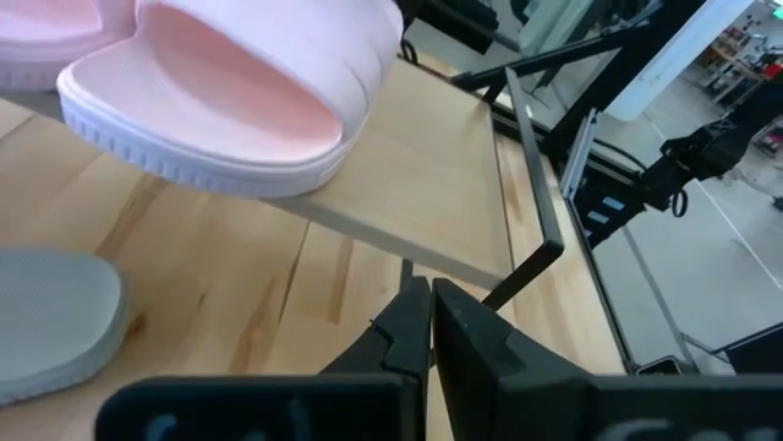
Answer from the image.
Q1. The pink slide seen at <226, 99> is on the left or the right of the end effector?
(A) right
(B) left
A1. B

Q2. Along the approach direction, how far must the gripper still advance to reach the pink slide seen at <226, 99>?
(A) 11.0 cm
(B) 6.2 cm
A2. B

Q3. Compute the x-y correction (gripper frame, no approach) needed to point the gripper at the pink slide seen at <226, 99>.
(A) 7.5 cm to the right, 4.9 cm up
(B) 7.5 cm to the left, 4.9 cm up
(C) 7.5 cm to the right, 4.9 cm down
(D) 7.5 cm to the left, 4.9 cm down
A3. B

